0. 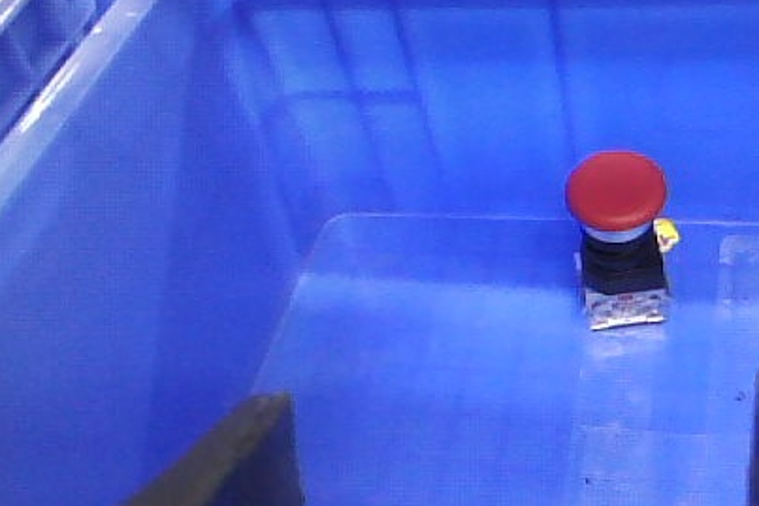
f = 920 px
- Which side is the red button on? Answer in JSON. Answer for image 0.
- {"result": "right"}
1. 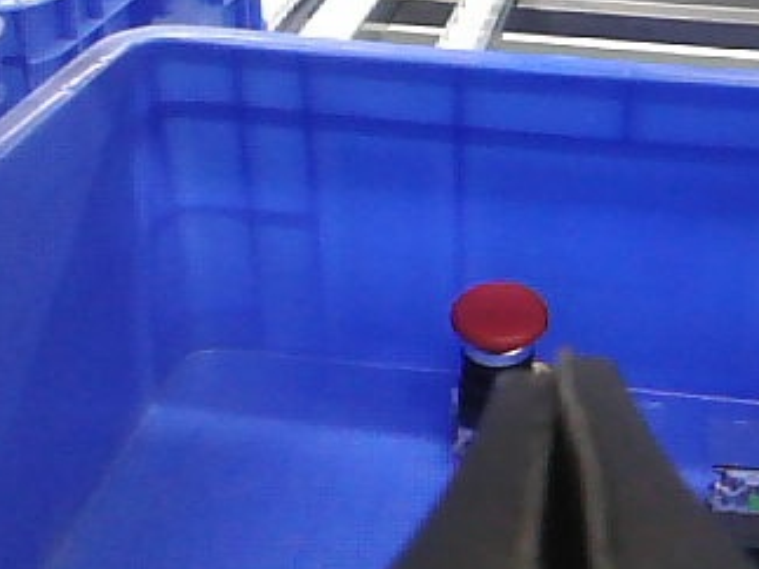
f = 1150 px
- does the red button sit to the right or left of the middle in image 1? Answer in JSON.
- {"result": "right"}
